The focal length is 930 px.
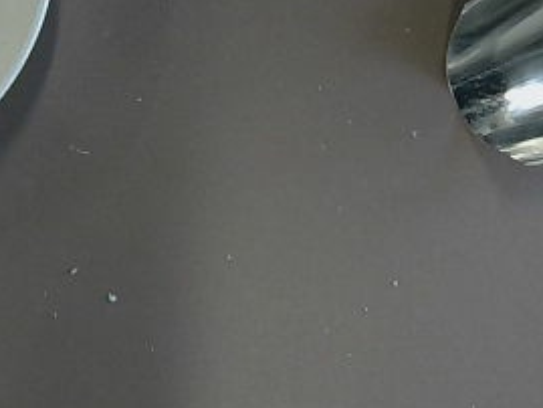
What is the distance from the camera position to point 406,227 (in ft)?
1.28

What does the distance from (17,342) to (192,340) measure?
2.88 inches

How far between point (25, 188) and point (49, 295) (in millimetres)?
46

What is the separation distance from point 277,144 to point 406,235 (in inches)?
2.60

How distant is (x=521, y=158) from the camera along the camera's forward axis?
0.39 meters

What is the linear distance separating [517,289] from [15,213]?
0.696 ft

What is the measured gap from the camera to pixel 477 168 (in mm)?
387

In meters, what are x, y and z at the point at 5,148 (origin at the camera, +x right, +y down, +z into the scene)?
(-0.111, -0.023, 0.389)

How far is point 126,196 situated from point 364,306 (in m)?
0.11

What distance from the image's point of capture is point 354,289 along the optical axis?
39.2 cm

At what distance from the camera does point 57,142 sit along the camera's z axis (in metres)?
0.39

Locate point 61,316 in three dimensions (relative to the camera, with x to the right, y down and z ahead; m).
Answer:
(-0.088, 0.047, 0.394)

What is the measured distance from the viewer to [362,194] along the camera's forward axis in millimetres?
389

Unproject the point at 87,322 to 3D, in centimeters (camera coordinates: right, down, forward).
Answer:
(-7.7, 4.9, 39.4)

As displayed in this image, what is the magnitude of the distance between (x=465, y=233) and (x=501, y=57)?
74 mm

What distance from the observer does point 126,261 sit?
15.44 inches

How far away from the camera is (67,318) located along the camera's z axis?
0.39m

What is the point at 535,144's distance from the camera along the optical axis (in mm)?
379
